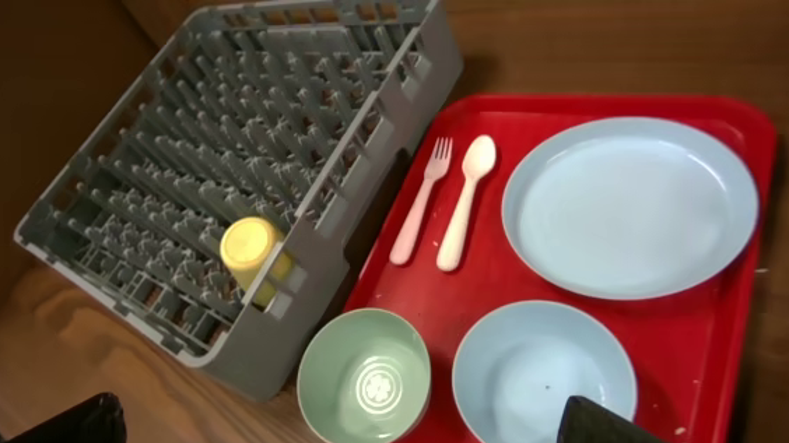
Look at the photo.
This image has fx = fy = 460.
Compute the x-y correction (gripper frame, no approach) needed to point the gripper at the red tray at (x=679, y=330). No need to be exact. 25 cm right, 12 cm down.
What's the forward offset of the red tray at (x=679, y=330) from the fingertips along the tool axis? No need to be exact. Roughly 21 cm.
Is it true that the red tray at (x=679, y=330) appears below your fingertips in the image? No.
